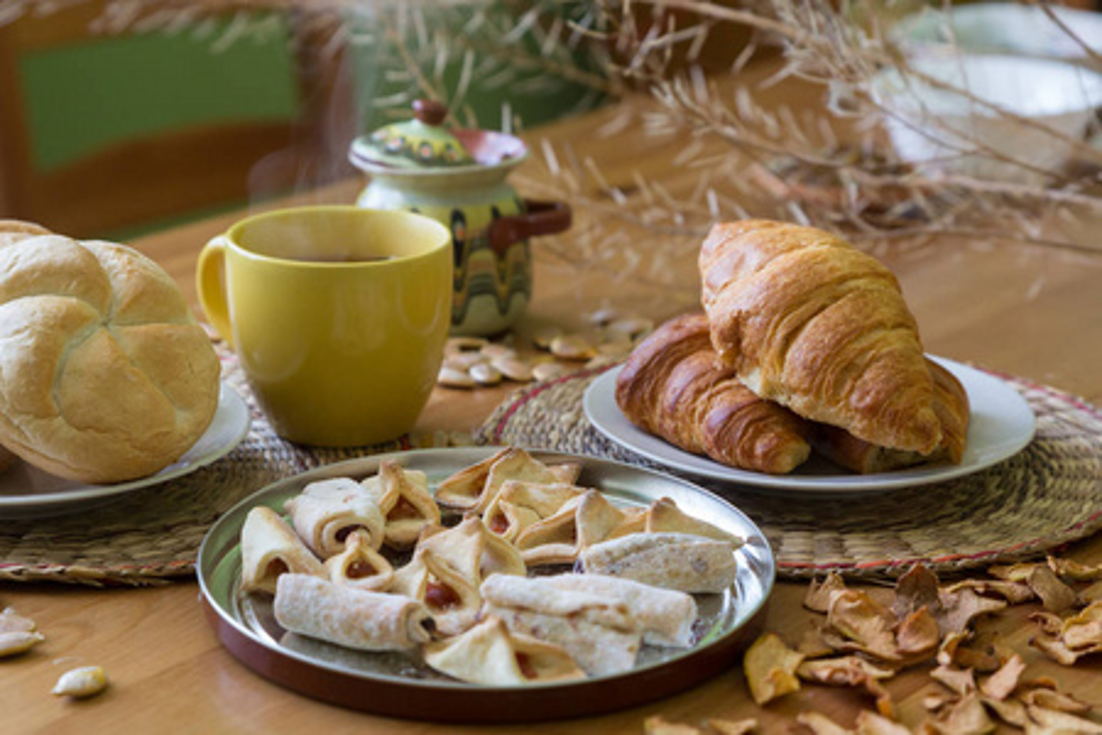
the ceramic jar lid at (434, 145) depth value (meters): 1.185
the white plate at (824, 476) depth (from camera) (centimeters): 95.4
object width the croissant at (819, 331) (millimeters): 80
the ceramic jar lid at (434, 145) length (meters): 0.096
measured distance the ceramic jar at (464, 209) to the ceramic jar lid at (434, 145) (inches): 1.6
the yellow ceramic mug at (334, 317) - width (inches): 4.9
